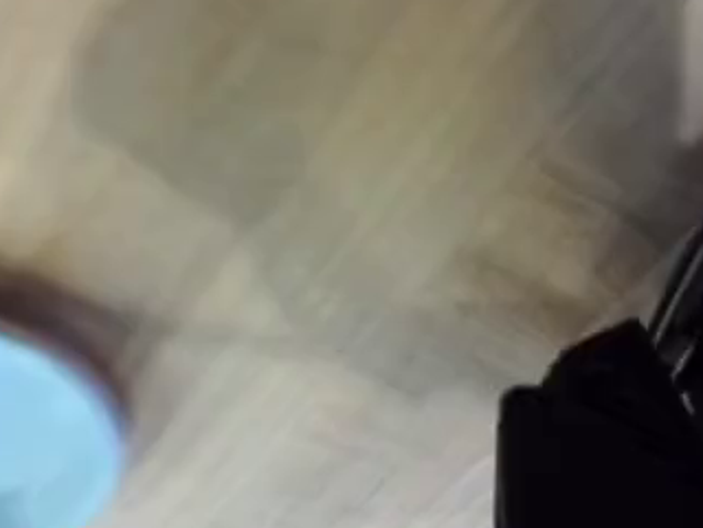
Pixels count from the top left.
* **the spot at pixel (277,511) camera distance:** 26 centimetres
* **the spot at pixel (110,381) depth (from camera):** 24 centimetres
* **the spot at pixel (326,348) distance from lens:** 23 centimetres
